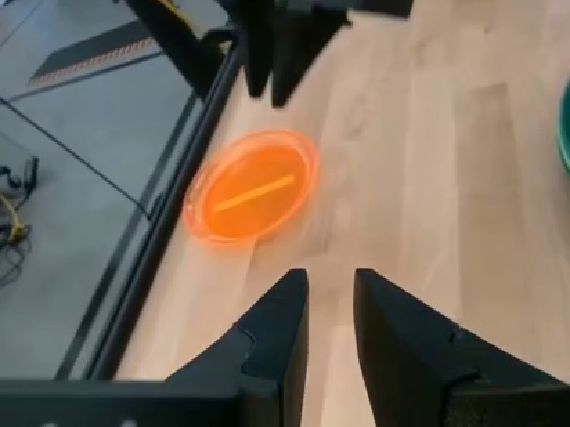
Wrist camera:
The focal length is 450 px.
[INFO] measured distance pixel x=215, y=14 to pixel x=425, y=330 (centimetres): 347.0
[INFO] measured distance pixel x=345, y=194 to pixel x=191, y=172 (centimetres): 20.7
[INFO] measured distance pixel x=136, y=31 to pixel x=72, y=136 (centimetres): 121.9
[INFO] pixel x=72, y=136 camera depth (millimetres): 2973
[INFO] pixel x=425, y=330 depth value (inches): 2.9
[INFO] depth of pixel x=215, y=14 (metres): 3.191
